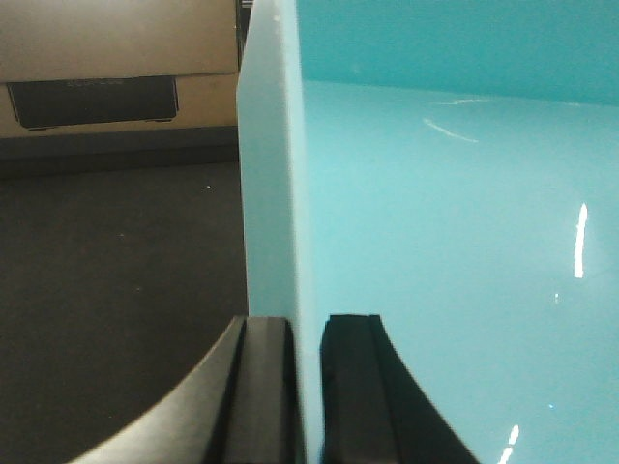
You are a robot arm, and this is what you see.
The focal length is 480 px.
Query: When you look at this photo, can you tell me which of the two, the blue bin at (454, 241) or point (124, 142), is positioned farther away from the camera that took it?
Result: point (124, 142)
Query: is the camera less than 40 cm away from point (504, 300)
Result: yes
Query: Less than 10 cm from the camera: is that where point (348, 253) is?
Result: no
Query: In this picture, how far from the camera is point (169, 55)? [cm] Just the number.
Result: 75.3
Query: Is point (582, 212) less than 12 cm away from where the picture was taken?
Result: no
